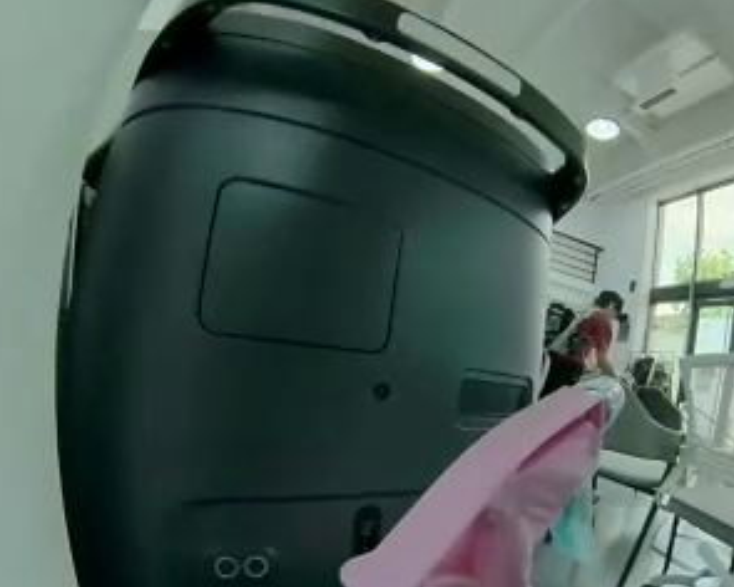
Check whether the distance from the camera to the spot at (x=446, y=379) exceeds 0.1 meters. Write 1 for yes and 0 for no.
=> 1
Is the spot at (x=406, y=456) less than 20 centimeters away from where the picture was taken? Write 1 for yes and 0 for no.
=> 0
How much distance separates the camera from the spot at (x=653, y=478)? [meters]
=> 0.995 meters or so.
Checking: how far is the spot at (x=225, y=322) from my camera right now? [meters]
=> The depth is 0.304 meters.
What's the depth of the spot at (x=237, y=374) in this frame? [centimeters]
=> Roughly 30.0 centimeters from the viewpoint.
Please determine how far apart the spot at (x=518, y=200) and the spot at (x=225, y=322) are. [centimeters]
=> About 34.1 centimeters apart.
